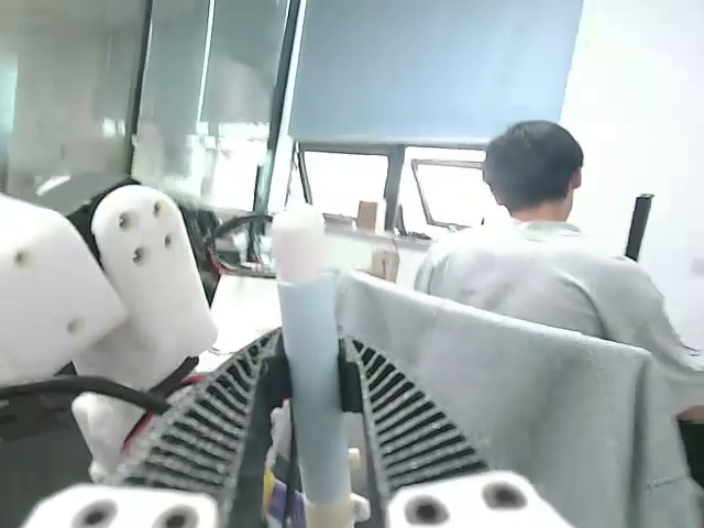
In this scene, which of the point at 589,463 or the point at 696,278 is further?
the point at 696,278

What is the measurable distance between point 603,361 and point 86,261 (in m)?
0.546

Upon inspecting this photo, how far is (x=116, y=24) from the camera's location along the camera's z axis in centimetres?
257.7

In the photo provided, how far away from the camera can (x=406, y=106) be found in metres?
2.411

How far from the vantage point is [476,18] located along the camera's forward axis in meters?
2.206

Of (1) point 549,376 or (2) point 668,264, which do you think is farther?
(2) point 668,264

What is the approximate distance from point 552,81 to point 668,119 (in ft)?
1.451

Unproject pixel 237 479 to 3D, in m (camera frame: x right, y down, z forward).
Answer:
(-0.018, 0.037, 0.084)

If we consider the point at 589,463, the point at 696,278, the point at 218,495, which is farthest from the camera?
the point at 696,278

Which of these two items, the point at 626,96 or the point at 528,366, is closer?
the point at 528,366

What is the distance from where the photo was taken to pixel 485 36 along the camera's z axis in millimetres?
2174

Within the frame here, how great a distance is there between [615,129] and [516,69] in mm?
475

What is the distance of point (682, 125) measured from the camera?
1723 mm

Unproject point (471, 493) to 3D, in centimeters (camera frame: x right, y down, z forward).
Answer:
(1.9, 3.5, 7.5)

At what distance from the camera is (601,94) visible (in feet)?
6.203

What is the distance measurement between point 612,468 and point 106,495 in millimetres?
587

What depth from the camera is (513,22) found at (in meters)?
2.101

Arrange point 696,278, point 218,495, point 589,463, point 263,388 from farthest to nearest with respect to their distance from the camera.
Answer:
point 696,278 → point 589,463 → point 263,388 → point 218,495

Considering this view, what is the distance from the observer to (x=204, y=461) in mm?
85

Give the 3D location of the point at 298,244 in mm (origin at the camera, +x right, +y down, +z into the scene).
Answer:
(-10, -3, 111)

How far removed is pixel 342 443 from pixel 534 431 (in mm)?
520

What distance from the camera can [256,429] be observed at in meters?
0.101
